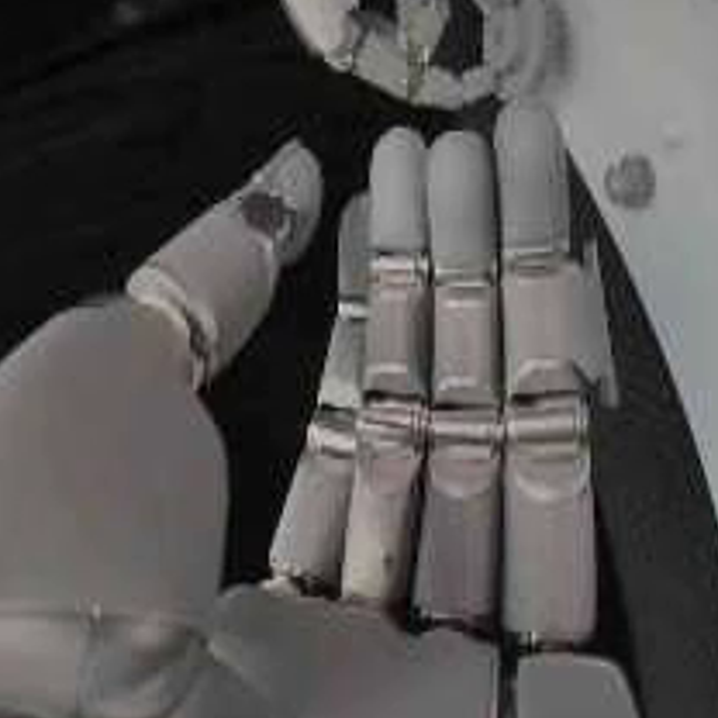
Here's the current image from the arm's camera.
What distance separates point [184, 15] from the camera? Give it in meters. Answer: 1.188 meters.
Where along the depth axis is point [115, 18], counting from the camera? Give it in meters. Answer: 1.116 meters.
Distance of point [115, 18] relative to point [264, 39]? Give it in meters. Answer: 0.450 meters.
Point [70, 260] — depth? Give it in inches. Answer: 33.7 inches.
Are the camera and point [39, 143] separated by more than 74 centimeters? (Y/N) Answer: Y.
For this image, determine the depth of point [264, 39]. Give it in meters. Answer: 1.212 meters.
